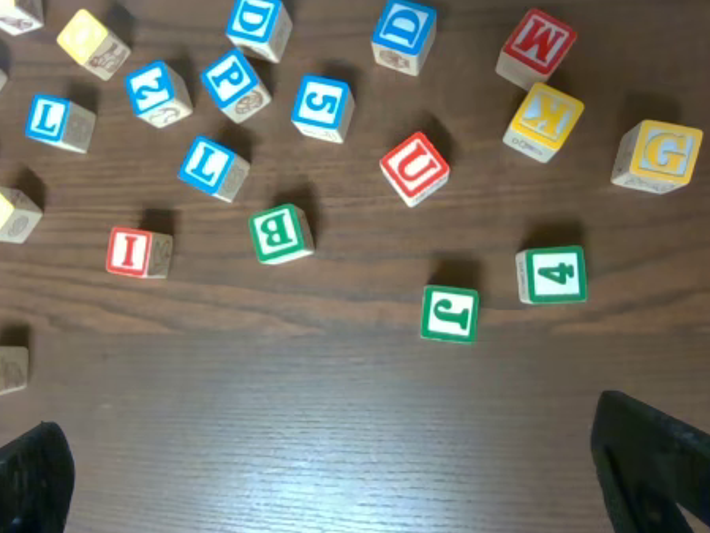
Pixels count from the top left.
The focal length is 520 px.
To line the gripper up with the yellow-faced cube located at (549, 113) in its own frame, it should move 13 cm to the right and 3 cm up.
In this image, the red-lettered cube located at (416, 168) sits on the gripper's right.
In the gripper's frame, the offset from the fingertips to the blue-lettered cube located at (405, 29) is 5 cm to the right, 7 cm up and 26 cm forward.
